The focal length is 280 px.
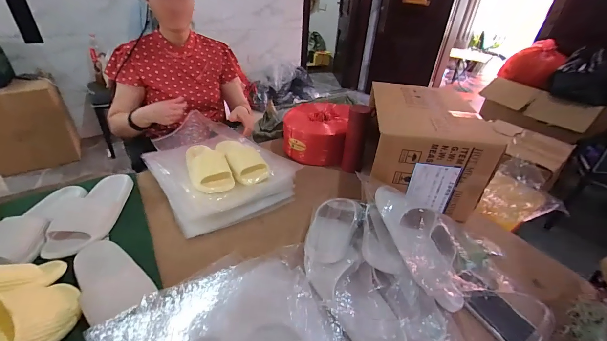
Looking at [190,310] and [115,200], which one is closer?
[190,310]

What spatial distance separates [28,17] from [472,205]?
2.414 metres

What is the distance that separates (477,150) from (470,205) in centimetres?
16.1

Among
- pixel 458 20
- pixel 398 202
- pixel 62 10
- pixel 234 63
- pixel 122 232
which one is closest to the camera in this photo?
pixel 398 202

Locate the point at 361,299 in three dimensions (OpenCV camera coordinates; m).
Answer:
(0.105, 0.235, 0.518)

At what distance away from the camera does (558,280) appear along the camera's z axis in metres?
0.614

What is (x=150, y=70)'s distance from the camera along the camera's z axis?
0.985 meters

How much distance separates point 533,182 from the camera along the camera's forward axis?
35.33 inches

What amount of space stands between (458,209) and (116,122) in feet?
3.612

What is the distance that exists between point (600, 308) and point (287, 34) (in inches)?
96.10

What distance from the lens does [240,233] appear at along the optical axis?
70.4 centimetres

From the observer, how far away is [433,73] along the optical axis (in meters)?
2.395

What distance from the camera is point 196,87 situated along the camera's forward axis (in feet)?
3.434

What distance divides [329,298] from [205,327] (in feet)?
0.737

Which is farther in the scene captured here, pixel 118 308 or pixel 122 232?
pixel 122 232

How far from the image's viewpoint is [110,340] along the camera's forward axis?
43.7cm

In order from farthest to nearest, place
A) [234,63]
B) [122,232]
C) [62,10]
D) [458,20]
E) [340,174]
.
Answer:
[458,20] > [62,10] > [234,63] > [340,174] > [122,232]

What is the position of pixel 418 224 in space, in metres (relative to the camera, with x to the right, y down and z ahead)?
(0.204, 0.096, 0.504)

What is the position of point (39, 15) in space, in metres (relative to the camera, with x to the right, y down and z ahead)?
(-1.529, -0.895, 1.647)

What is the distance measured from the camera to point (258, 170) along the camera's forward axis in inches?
31.34

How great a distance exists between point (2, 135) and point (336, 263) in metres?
2.028

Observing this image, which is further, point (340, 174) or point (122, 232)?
point (340, 174)

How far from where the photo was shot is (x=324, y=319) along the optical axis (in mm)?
488
